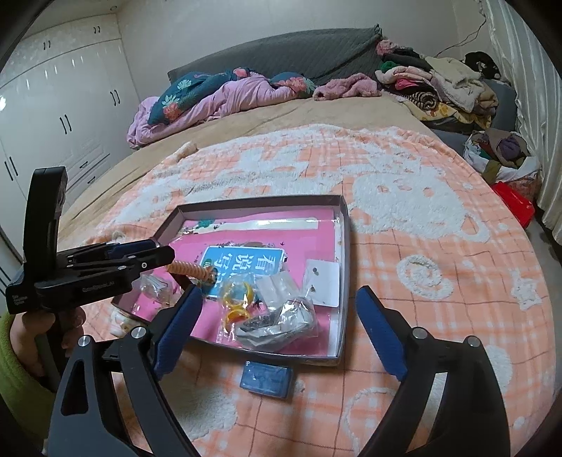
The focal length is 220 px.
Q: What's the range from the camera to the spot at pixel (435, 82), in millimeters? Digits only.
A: 891
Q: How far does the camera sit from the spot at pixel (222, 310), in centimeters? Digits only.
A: 24
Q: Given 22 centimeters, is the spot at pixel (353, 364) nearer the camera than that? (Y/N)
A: Y
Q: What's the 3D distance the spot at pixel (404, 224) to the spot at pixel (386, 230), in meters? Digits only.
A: 0.03
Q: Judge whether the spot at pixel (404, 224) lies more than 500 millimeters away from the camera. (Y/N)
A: N
